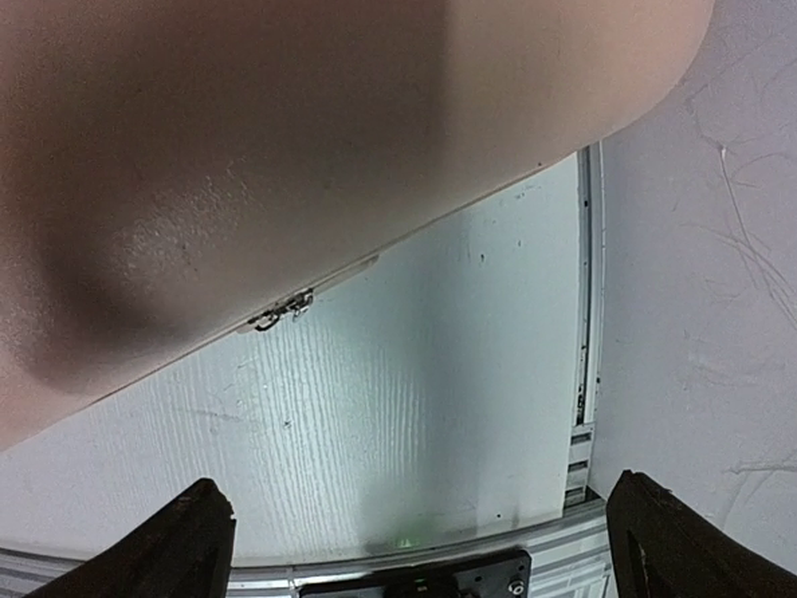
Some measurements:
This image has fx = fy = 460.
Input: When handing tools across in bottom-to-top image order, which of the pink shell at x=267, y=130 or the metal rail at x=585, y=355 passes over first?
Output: the metal rail
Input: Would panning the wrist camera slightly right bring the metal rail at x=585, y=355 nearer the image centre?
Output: yes
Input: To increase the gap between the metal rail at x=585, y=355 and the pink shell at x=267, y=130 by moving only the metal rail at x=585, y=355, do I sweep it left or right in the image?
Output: right
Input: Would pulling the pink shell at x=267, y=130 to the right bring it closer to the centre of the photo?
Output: yes
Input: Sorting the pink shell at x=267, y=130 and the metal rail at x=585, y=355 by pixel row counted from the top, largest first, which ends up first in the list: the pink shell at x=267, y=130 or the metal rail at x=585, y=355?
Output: the metal rail
